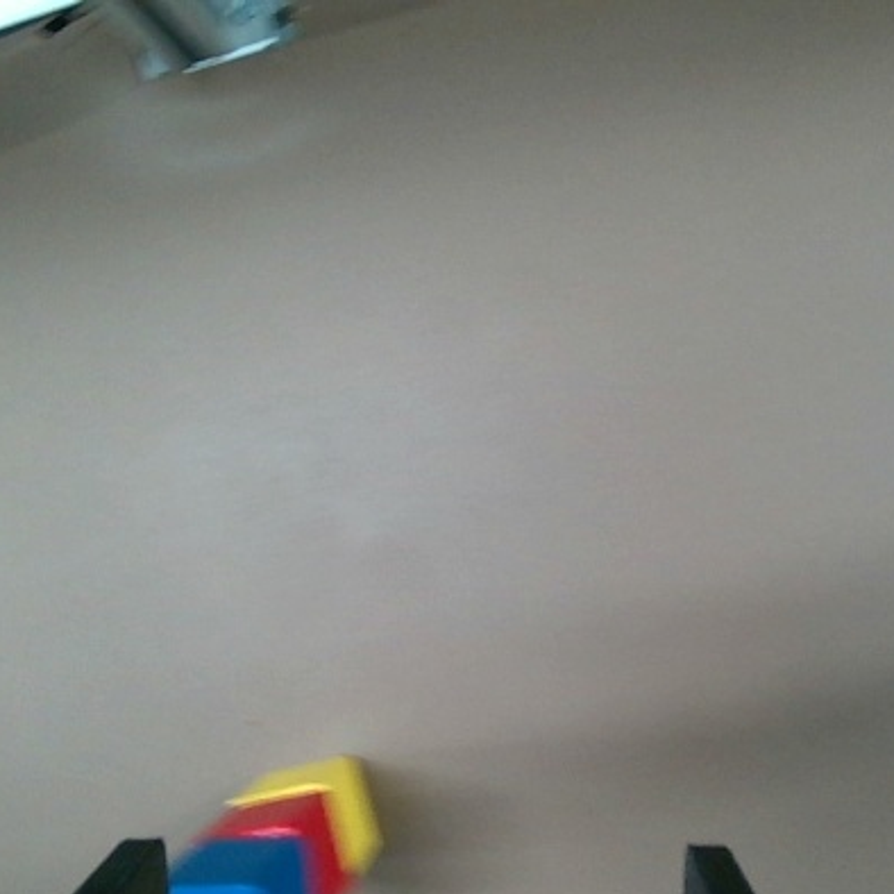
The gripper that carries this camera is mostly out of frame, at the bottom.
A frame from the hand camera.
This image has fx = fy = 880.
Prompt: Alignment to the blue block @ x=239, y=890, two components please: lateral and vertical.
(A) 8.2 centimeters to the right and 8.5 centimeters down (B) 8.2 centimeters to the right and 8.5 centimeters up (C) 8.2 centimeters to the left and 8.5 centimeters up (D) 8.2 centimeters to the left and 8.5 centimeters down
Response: (D) 8.2 centimeters to the left and 8.5 centimeters down

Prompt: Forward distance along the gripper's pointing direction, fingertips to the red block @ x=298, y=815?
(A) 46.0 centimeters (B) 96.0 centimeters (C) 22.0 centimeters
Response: (C) 22.0 centimeters

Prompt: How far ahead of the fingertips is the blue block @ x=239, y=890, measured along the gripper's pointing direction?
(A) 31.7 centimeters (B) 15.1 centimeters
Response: (B) 15.1 centimeters

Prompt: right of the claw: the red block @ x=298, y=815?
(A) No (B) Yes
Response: (A) No

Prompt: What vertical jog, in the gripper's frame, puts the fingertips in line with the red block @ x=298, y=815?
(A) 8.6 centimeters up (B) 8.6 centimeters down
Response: (B) 8.6 centimeters down

